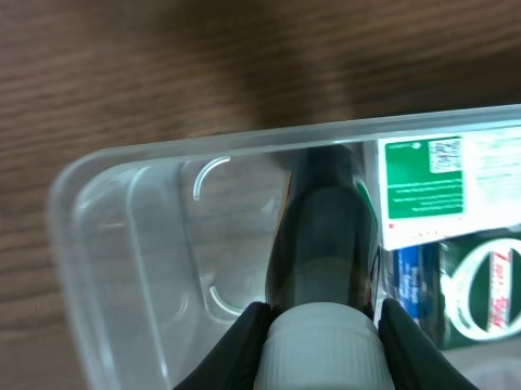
Would the barcode at <445, 147> need a longer hook than the white cap at <322, 355> to pull it in to the camera?
Yes
If someone assumed the green square box at <423, 160> was exactly as large as the barcode at <445, 147>, would they overestimate or underestimate the size of the green square box at <423, 160>?
Underestimate
If this photo were mirrored horizontally, which would appear on the right, the barcode at <445, 147> or the white cap at <322, 355>?
The white cap
After exchanging the positions of the barcode at <445, 147> and the white cap at <322, 355>, would the camera see the white cap at <322, 355> as the more distant of the two?
Yes
After a left-right flip of the picture, where would the white cap at <322, 355> sit relative to the barcode at <445, 147>: right or left?
Right
Reading the image line by line, starting at the top like a page of text, which of the barcode at <445, 147> or the white cap at <322, 355> comes earlier?
The barcode
